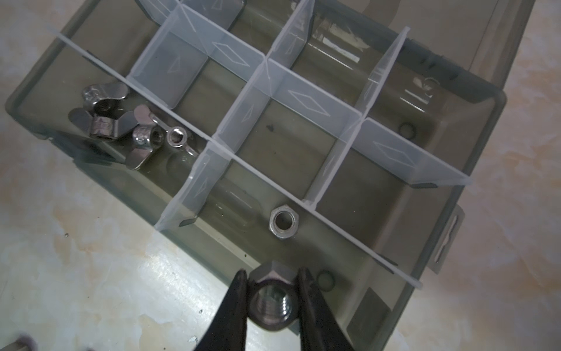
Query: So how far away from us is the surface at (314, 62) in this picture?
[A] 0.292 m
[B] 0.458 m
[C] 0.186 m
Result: C
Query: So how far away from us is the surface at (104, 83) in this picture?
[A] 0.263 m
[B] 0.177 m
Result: B
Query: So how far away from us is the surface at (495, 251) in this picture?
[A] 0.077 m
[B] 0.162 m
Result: B
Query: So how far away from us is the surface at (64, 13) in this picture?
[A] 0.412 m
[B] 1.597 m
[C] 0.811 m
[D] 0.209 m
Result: D
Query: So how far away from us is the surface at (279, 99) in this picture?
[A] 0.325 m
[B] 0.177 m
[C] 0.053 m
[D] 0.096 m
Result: B
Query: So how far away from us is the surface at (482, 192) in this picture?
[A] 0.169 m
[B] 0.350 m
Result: A
